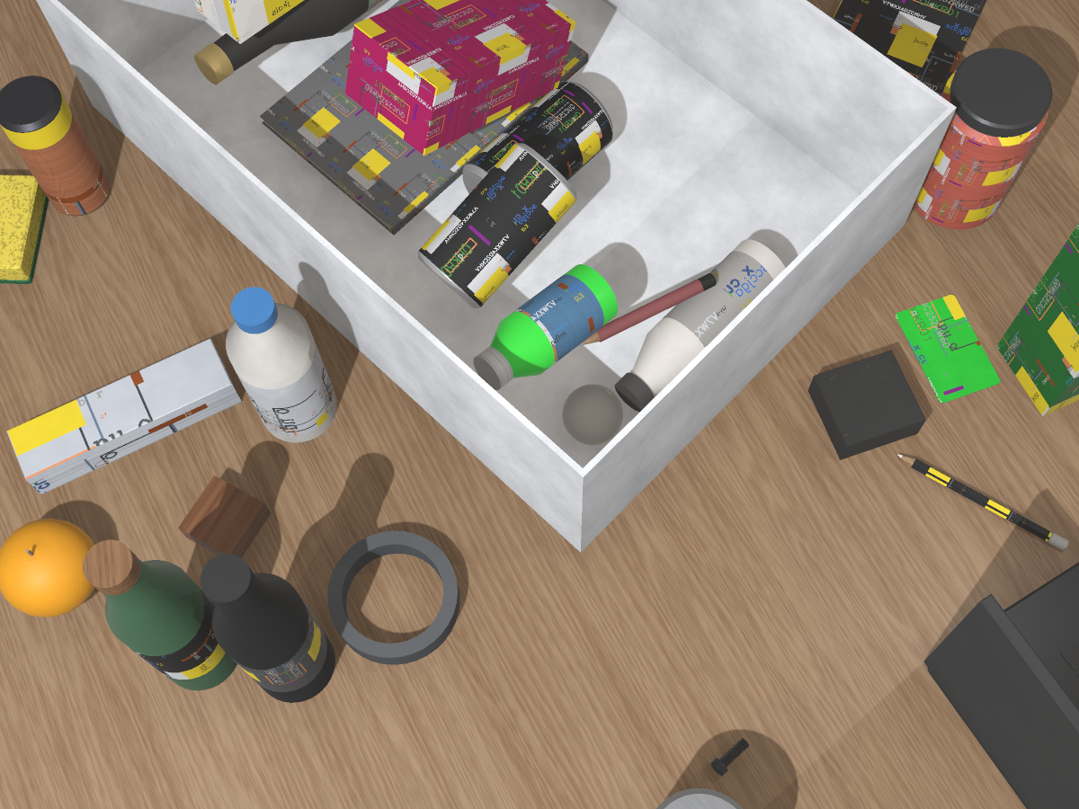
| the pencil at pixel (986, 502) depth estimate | 106.5 centimetres. |
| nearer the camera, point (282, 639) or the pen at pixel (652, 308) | Point (282, 639). |
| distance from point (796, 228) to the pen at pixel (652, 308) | 17.6 centimetres. |
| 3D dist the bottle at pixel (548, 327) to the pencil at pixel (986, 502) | 36.7 centimetres. |
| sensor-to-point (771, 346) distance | 109.0 centimetres. |
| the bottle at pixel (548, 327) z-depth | 102.0 centimetres. |
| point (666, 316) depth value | 109.2 centimetres. |
